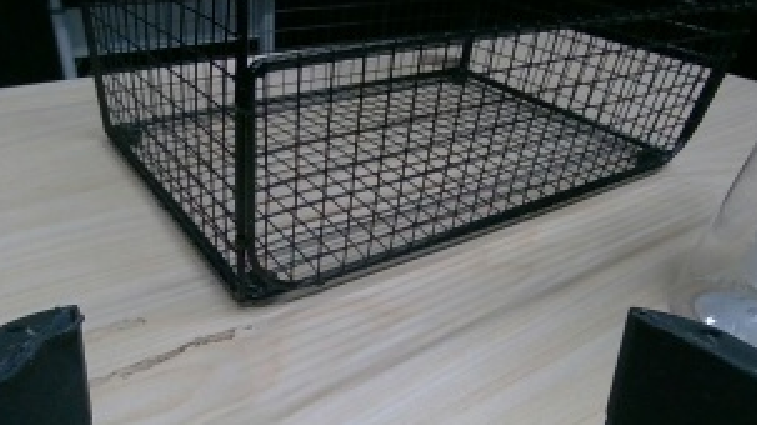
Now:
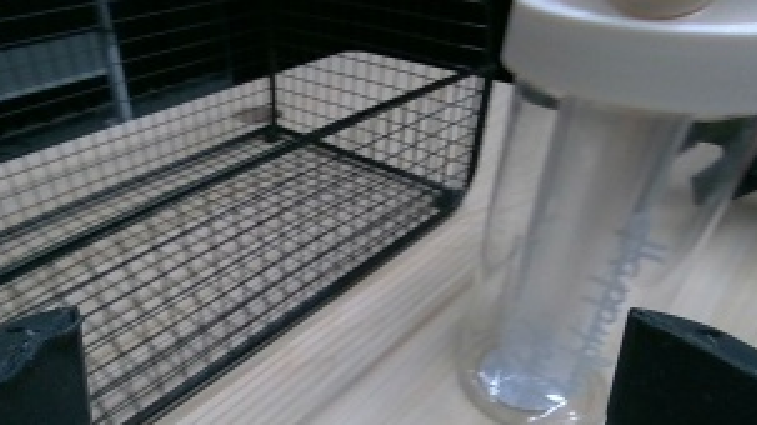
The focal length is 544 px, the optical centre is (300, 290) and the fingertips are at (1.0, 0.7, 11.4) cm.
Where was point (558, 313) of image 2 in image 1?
out of view
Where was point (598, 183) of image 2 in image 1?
out of view
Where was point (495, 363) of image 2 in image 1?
[715, 304]
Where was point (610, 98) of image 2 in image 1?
out of view
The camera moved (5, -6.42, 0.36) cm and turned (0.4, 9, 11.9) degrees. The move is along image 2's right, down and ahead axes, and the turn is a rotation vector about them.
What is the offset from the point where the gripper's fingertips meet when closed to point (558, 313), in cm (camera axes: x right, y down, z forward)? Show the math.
Match in image 1: out of view, so can't triangulate
Estimated depth ≈ 19.6 cm
Right of the camera = (x − centre x) × depth / focal length = (558 − 300) × 19.6 / 544 = 9.3 cm
Down from the camera = (y − centre y) × depth / focal length = (313 − 290) × 19.6 / 544 = 0.8 cm
From the fingertips = (right, down, depth) − fingertips = (9.3, 0.8, 19.6) − (1.0, 0.7, 11.4) = (8.3, 0.1, 8.2) cm
Between the fingers? no
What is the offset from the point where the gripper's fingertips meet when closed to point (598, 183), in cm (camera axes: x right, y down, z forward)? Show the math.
Match in image 1: out of view, so can't triangulate
Estimated depth ≈ 16.2 cm
Right of the camera = (x − centre x) × depth / focal length = (598 − 300) × 16.2 / 544 = 8.9 cm
Down from the camera = (y − centre y) × depth / focal length = (183 − 290) × 16.2 / 544 = -3.2 cm
From the fingertips = (right, down, depth) − fingertips = (8.9, -3.2, 16.2) − (1.0, 0.7, 11.4) = (7.9, -3.9, 4.8) cm
Between the fingers? no
